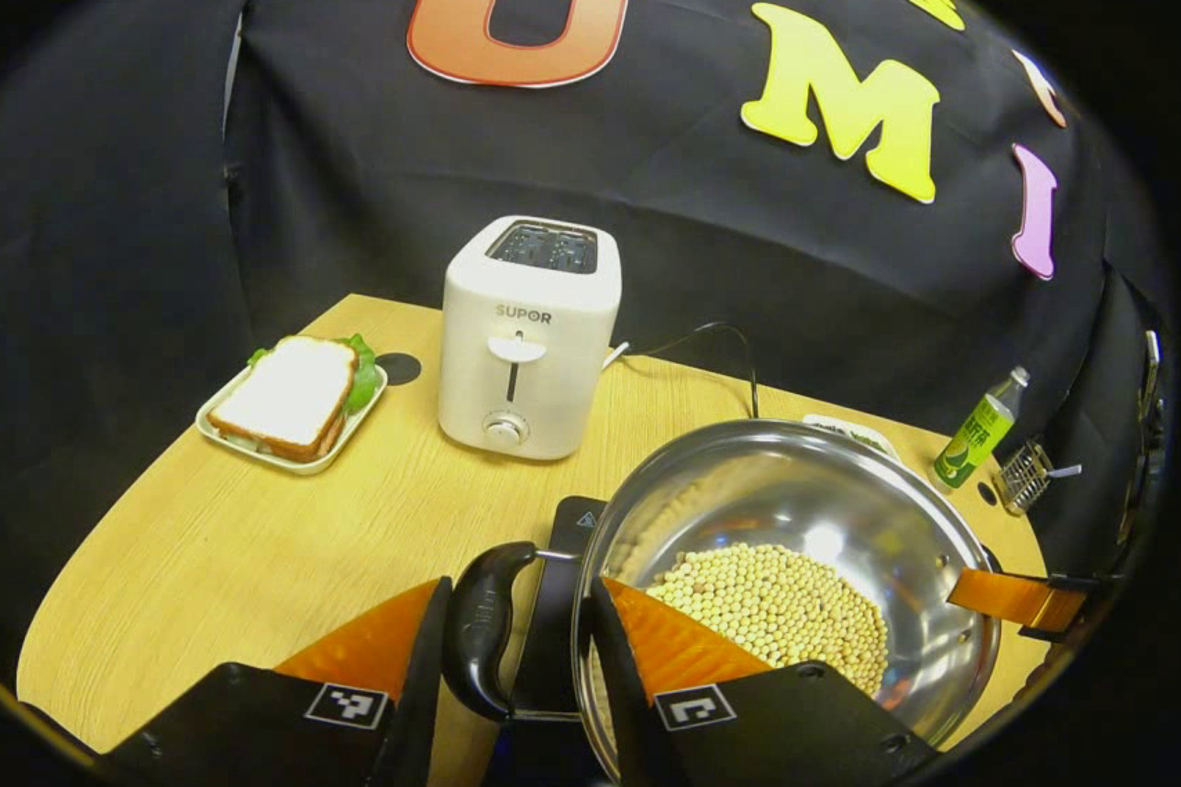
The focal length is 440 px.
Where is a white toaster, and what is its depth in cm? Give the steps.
Position in the image: (534, 281)
Opposite edges: (442, 319), (608, 352)
Size in pixels = sqrt((608 - 442)^2 + (352 - 319)^2) = 169 px
Physical size: about 11.4 cm
Distance = focal length * physical size / size in pixels = 440 * 11.4 / 169 = 29.7 cm
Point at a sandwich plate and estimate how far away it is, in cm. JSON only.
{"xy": [234, 443], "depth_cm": 29.2}
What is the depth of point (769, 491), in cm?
21.7
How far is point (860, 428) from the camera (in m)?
0.432
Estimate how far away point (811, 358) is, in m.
0.552
